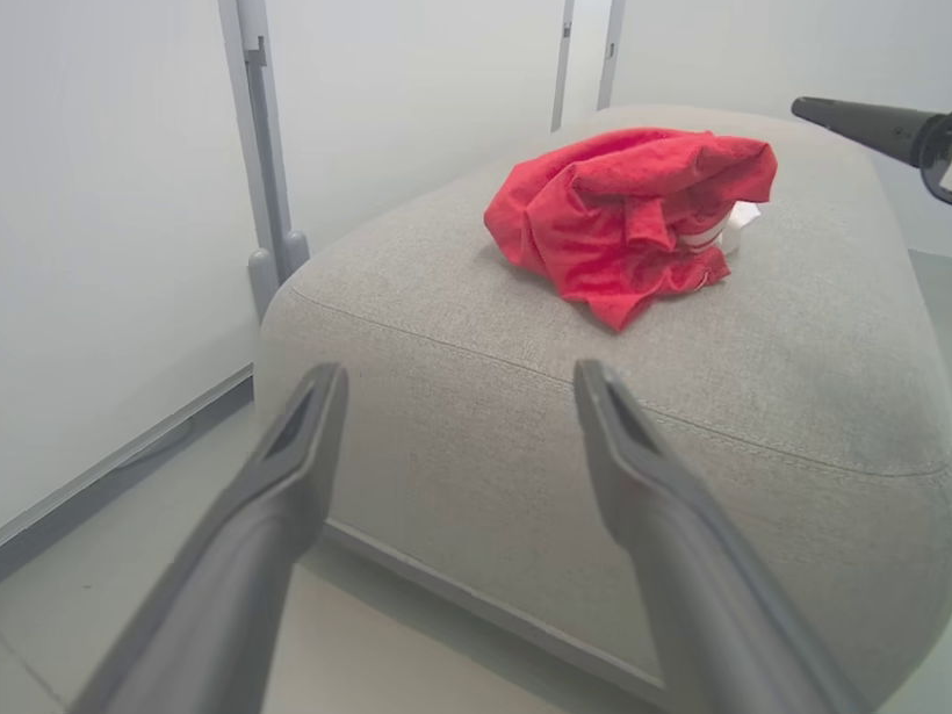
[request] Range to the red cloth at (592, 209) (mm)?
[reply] Looks like 403 millimeters.
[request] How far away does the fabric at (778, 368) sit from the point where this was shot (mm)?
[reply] 368 millimeters, roughly.
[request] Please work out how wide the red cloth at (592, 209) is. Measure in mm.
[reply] My estimate is 186 millimeters.
